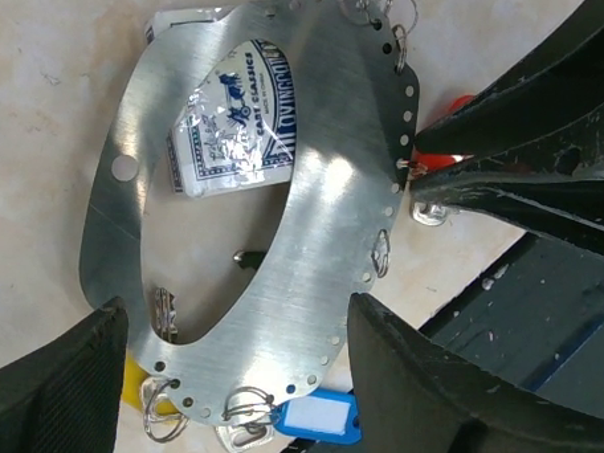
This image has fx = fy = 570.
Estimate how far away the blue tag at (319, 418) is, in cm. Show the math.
Real span ~ 2.2 cm
Edge pixels: (316, 440), (325, 389)
Span in pixels = sqrt((325 - 316)**2 + (440 - 389)**2) = 52 px
Distance = focal length * real span / span in pixels = 570 * 2.2 / 52 = 24.1 cm
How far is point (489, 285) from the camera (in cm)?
27.3
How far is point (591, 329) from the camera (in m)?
0.29
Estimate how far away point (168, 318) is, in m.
0.22
